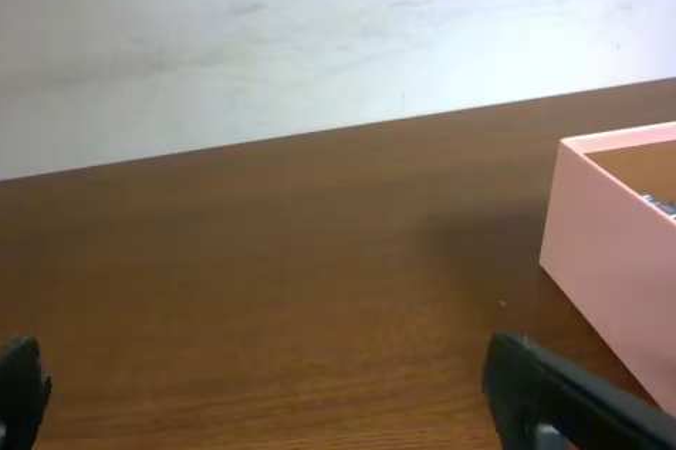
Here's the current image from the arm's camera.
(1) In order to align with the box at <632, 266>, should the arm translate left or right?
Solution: right
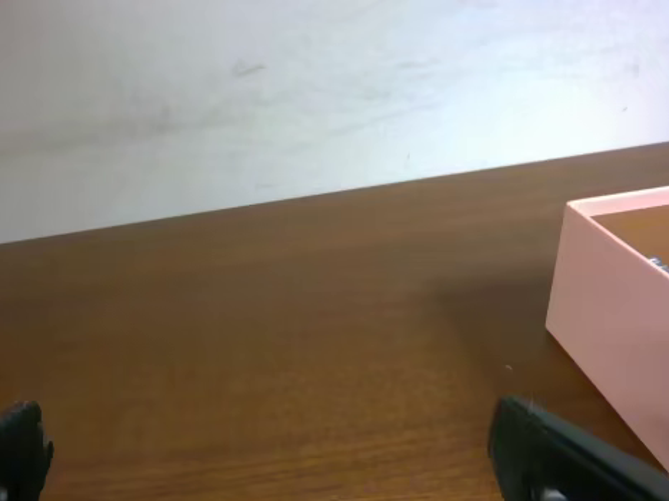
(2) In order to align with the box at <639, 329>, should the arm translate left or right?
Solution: right
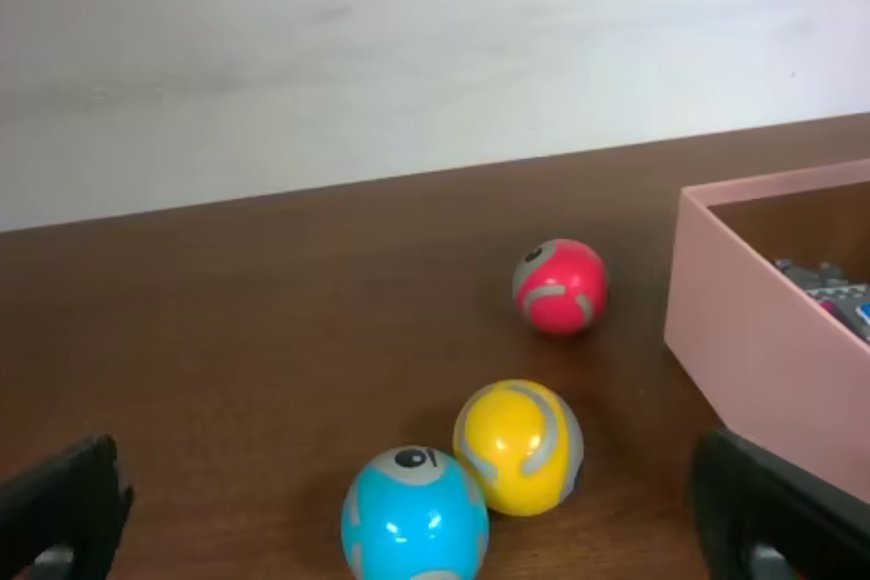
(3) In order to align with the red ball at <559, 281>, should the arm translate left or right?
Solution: right
